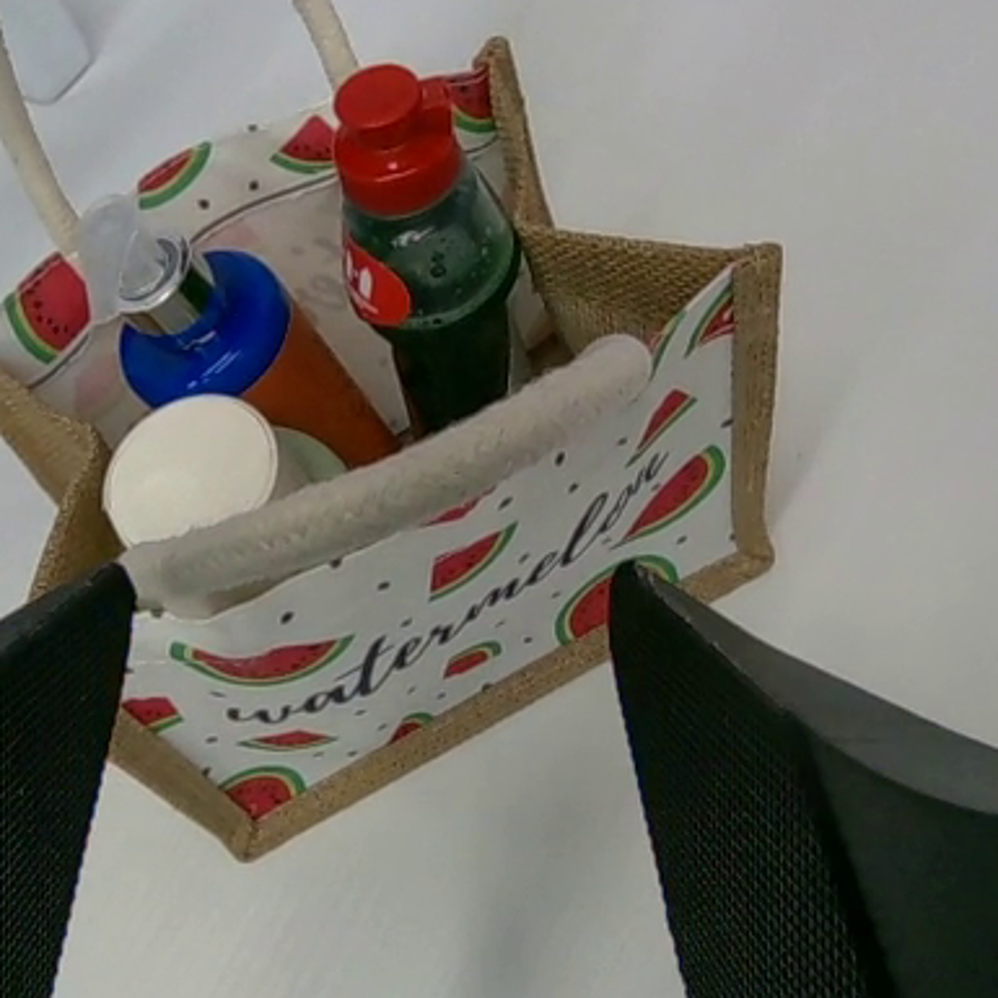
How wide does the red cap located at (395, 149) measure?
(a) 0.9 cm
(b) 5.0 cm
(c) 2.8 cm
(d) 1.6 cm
c

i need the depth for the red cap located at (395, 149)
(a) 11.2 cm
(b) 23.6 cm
b

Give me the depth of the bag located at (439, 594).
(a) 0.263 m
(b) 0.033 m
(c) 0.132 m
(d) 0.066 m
a

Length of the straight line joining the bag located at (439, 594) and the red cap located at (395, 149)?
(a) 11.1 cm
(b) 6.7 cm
a

